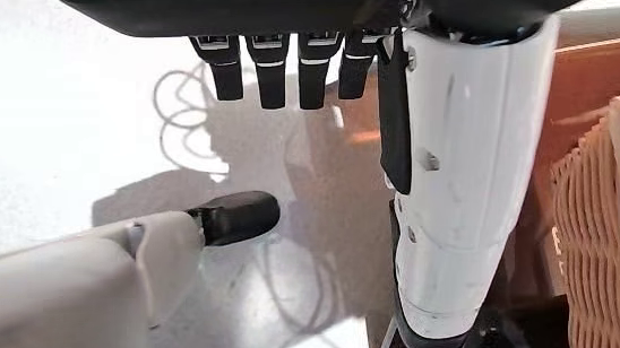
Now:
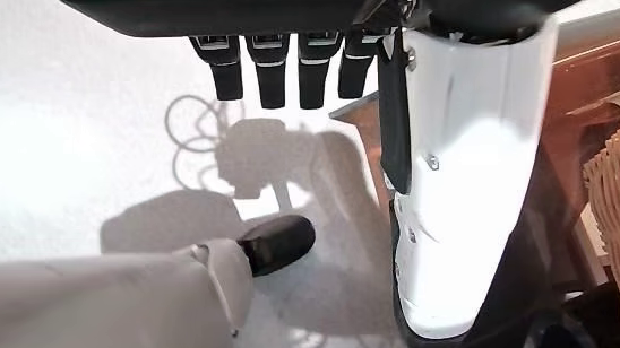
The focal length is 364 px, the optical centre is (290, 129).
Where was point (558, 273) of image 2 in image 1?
[519, 284]
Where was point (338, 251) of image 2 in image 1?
[302, 230]
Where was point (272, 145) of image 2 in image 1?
[249, 114]
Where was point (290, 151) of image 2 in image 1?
[267, 123]
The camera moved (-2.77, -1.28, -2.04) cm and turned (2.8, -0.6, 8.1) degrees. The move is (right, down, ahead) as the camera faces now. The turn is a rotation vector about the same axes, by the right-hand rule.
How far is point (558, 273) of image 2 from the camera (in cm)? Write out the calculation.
Same point in image 1: (519, 284)
Lens distortion: small
With the camera's turn undone = (519, 284) rotated by (-2.8, 0.6, -8.1) degrees = (550, 271)
Parallax in x = 550 − 558 = -8 px, too small to triangulate
Depth by eye ≈ 62.9 cm
